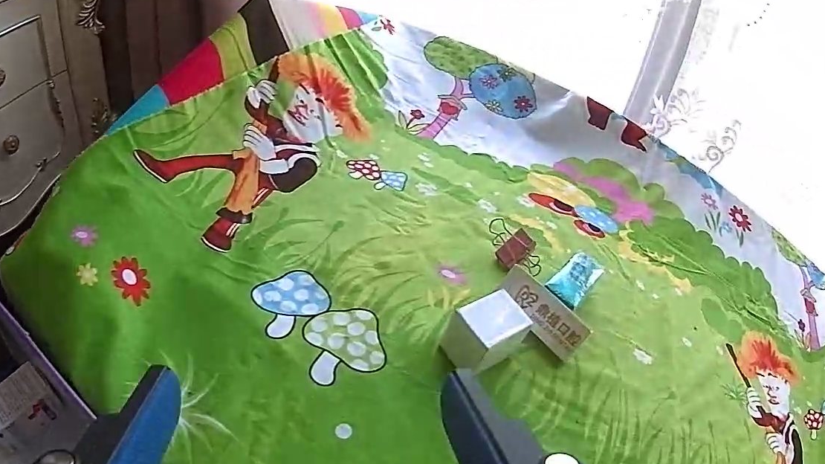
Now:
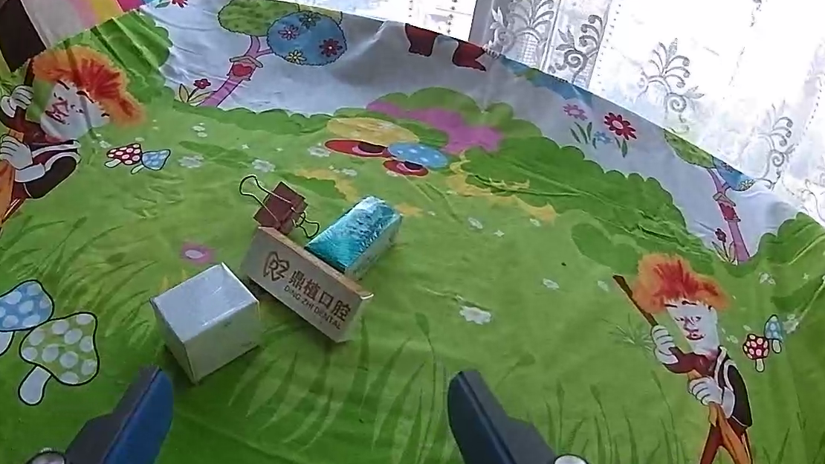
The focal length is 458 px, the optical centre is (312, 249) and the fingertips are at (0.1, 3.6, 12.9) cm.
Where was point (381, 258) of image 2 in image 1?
[585, 302]
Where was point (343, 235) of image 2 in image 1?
[569, 280]
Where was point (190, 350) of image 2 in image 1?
[487, 355]
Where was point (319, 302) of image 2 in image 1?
[558, 330]
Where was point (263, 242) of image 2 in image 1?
[517, 276]
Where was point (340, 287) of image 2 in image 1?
[575, 321]
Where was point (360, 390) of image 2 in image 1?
[576, 399]
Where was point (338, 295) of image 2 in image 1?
[573, 327]
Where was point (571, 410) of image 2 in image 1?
[695, 436]
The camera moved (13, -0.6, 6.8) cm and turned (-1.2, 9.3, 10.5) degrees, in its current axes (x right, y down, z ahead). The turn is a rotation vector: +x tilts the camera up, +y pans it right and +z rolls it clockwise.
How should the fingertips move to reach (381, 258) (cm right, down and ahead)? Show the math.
In image 1: (585, 302)
Lens distortion: too large to triangulate
Estimated depth ≈ 30.8 cm
Right of the camera = (x - centre x) * depth / focal length = (381 - 312) * 30.8 / 458 = 4.6 cm
Down from the camera = (y - centre y) * depth / focal length = (258 - 249) * 30.8 / 458 = 0.6 cm
From the fingertips = (right, down, depth) - fingertips = (4.6, 0.6, 30.8) - (0.1, 3.6, 12.9) = (4.5, -3.0, 17.9) cm
Would closing now pinch that exact spot? no
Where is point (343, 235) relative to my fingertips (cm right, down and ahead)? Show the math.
In image 1: (569, 280)
Lens distortion: too large to triangulate
Estimated depth ≈ 28.1 cm
Right of the camera = (x - centre x) * depth / focal length = (343 - 312) * 28.1 / 458 = 1.9 cm
Down from the camera = (y - centre y) * depth / focal length = (235 - 249) * 28.1 / 458 = -0.9 cm
From the fingertips = (right, down, depth) - fingertips = (1.9, -0.9, 28.1) - (0.1, 3.6, 12.9) = (1.8, -4.5, 15.2) cm
Would closing now pinch that exact spot? no
